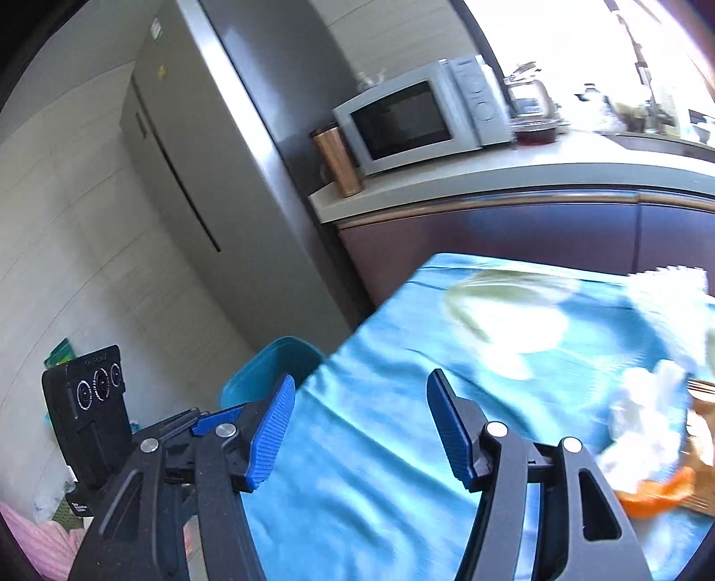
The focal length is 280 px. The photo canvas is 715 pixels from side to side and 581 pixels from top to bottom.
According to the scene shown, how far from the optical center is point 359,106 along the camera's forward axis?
2.007 feet

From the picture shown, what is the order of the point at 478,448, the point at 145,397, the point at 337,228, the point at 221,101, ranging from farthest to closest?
the point at 145,397, the point at 337,228, the point at 221,101, the point at 478,448

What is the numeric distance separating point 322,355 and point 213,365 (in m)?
1.264

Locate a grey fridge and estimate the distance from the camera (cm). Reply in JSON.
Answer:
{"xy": [201, 178], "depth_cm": 70.9}

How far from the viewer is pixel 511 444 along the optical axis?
2.55 inches

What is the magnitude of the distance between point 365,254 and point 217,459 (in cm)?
69.5

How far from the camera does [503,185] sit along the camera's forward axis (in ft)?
1.352

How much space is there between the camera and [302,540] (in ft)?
0.517

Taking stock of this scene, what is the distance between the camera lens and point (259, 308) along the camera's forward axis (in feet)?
3.608

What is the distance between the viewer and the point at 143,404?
41.25 inches

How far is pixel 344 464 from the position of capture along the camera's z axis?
0.673 feet

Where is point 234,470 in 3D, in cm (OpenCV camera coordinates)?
(-3.5, 4.5, 6.1)

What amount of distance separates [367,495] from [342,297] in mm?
664

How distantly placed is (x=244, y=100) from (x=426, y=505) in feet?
2.700

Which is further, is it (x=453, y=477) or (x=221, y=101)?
(x=221, y=101)

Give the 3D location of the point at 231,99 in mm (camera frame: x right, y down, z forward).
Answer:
(-315, -516, 472)

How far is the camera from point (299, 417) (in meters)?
0.267

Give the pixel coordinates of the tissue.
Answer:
[648, 424]

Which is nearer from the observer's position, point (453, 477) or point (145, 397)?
point (453, 477)
